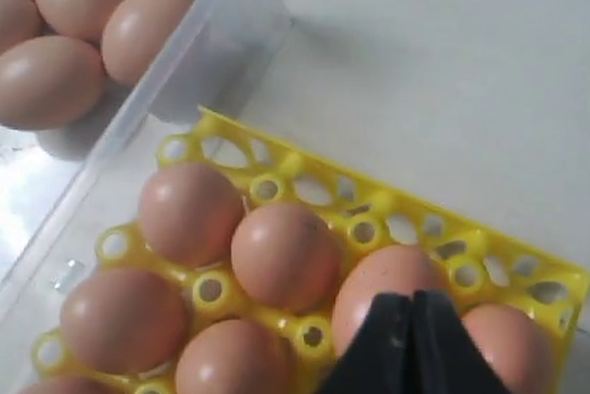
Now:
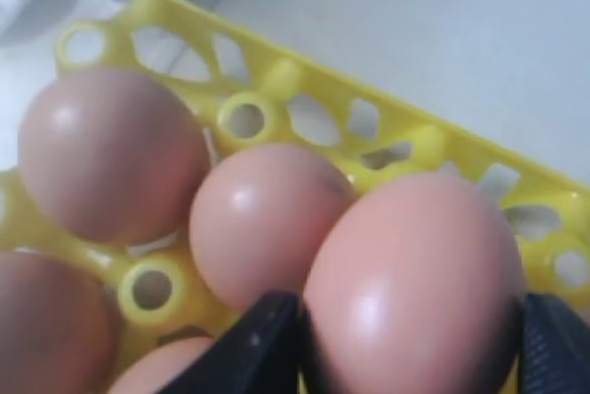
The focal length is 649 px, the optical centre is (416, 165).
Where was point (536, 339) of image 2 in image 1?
on the gripper
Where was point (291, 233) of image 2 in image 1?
[287, 249]
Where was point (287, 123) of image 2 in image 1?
[292, 191]
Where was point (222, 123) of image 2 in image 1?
[252, 192]
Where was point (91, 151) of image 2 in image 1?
[178, 210]
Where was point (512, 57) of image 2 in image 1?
[442, 142]
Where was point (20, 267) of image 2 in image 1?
[138, 277]
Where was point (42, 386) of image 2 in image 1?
[149, 348]
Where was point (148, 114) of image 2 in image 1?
[208, 188]
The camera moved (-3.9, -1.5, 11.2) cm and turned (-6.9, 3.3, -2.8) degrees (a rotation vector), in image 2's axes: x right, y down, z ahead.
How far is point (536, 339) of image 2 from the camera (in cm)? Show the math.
In image 1: it moves with the camera, so can't triangulate
Depth ≈ 10.8 cm
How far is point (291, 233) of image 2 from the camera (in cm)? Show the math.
In image 1: (287, 249)
Lens distortion: small
Corrected for the turn = (287, 249) rotated by (6.9, -3.3, 2.8) degrees = (247, 164)
Disparity in y = 164 − 233 = -69 px
Pixels from centre = 164 − 165 = -1 px
Depth = (focal length × move down − pixels from centre × move ahead) / disparity = (649 × (-1.5) − (-1) × 11.2) / (-69) = (-973.5 − (-11.2)) / (-69) = -962.3 / (-69) = 13.9 cm
